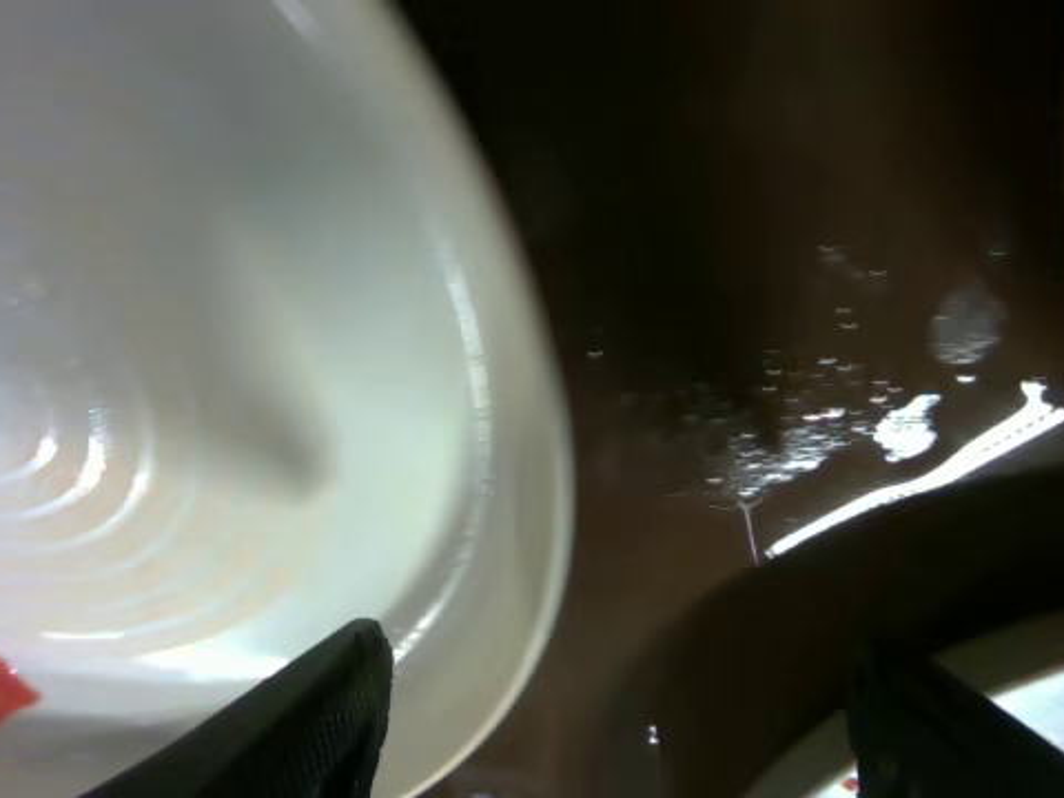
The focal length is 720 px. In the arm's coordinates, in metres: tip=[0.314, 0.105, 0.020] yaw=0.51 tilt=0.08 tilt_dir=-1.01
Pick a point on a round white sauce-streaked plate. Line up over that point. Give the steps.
Round white sauce-streaked plate: at (238, 420)
Going straight down, the gripper lands at: (613, 521)
Gap right in the image: about -0.059 m
Gap up in the image: about 0.019 m
Image right, in the arm's axes = (cos(yaw), sin(yaw)) = (cos(0.51), sin(0.51)) = (0.873, 0.488)
Image up, in the arm's axes = (-sin(yaw), cos(yaw)) = (-0.488, 0.873)
Move = gap right * image right + gap up * image up = -0.059 * (0.873, 0.488) + 0.019 * (-0.488, 0.873) = (-0.061, -0.012) m
New position = tip + move = (0.314, 0.105) + (-0.061, -0.012) = (0.253, 0.093) m
Distance to move = sqrt((-0.061)^2 + (-0.012)^2) = 0.062 m
Lined up before the move (within 0.02 m)? 0.062 >= 0.02, so no
